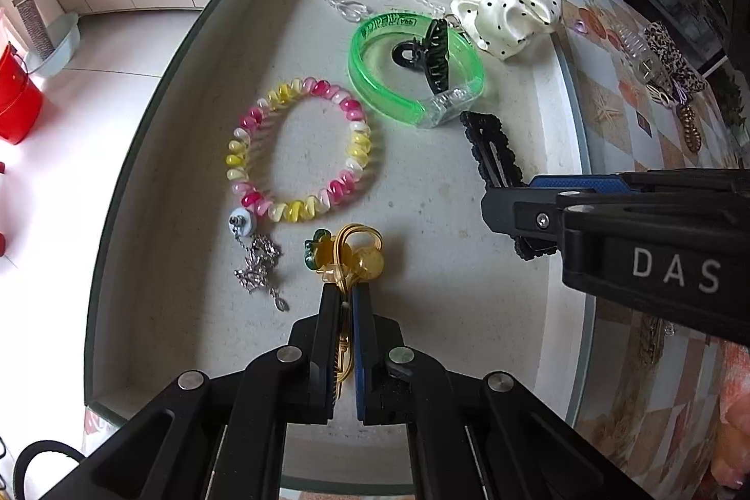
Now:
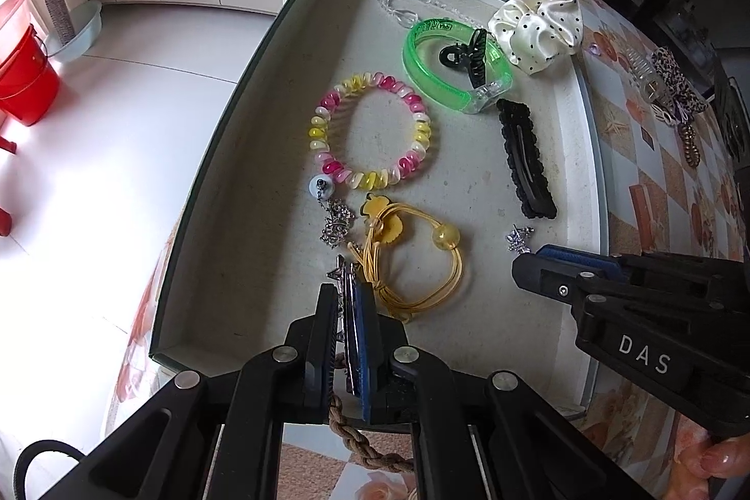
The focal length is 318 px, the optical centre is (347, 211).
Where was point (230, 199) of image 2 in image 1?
[153, 239]
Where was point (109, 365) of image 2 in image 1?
hidden
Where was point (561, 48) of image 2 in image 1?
[536, 26]
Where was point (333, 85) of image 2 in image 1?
[257, 98]
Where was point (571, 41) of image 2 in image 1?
[547, 17]
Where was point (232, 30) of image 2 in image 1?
hidden
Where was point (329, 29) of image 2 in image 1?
[261, 32]
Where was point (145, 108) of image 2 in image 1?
[126, 118]
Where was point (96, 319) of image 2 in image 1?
hidden
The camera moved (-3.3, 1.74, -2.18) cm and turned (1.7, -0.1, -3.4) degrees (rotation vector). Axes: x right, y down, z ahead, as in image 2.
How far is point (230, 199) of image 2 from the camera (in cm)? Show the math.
Match in image 1: (153, 239)
Lens distortion: too large to triangulate
Depth by eye ~ 14.9 cm
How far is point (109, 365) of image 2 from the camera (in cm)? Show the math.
Match in image 1: hidden, so can't triangulate
Depth by eye ~ 57.9 cm
